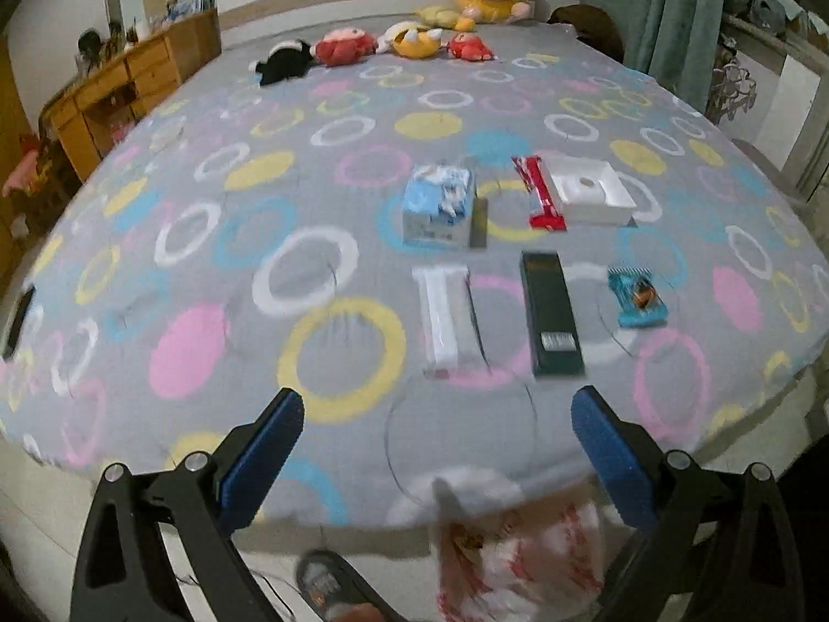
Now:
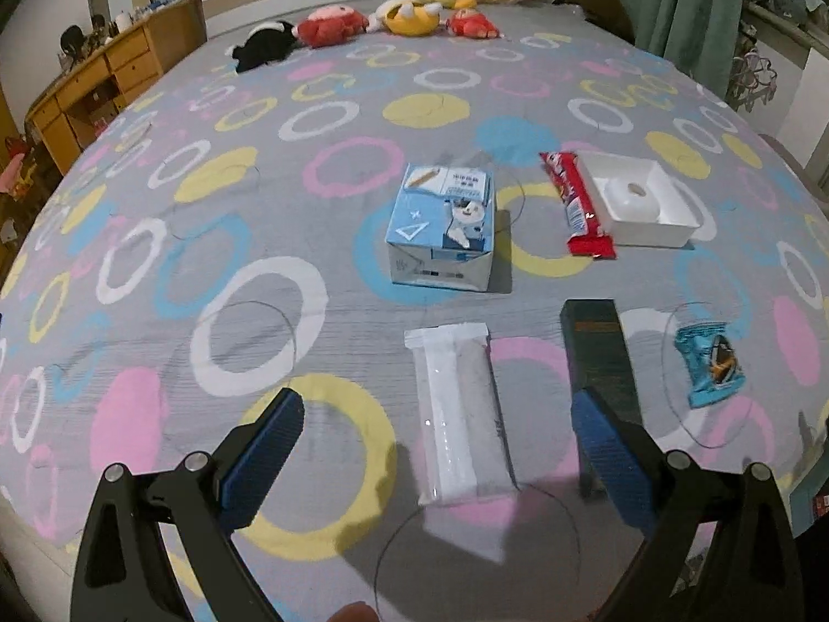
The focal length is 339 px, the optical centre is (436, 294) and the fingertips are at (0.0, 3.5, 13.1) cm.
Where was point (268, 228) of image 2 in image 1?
[311, 207]
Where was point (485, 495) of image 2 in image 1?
[464, 363]
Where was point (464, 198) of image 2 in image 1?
[453, 184]
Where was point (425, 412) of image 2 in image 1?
[425, 316]
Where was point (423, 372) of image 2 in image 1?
[424, 291]
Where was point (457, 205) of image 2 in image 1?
[448, 189]
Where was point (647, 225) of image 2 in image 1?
[593, 207]
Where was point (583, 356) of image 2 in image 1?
[531, 284]
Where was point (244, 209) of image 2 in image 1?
[288, 195]
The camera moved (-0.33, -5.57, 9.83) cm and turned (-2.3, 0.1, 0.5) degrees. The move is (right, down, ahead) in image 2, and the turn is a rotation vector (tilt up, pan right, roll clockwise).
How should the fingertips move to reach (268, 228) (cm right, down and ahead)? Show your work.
In image 1: (311, 207)
Lens distortion: too large to triangulate
Depth by eye ≈ 25.5 cm
Right of the camera ≈ -14.0 cm
Down from the camera ≈ -5.6 cm
From the fingertips = (right, down, depth) - fingertips = (-14.0, -5.6, 25.5) - (0.0, 3.5, 13.1) = (-14.0, -9.1, 12.4) cm
If I closed now, would that point be between the fingertips? no
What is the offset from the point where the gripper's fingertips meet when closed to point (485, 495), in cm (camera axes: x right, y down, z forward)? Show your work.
In image 1: (464, 363)
Lens distortion: too large to triangulate
Depth by eye ≈ 14.1 cm
Right of the camera ≈ 2.3 cm
Down from the camera ≈ 9.6 cm
From the fingertips = (right, down, depth) - fingertips = (2.3, 9.6, 14.1) - (0.0, 3.5, 13.1) = (2.3, 6.1, 1.0) cm
If I closed now, would that point be between the fingertips? no
